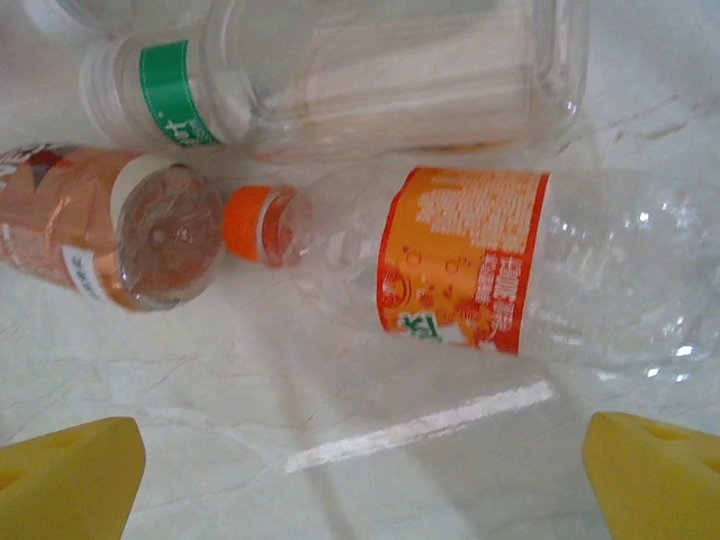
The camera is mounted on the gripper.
Tell me whether the orange-label bottle at pixel x=461, y=264 is left or right of the brown-label bottle at pixel x=114, y=236 in the image. -> right
I need the gripper to get away from the brown-label bottle at pixel x=114, y=236. In the image, should it go down or up? -> down
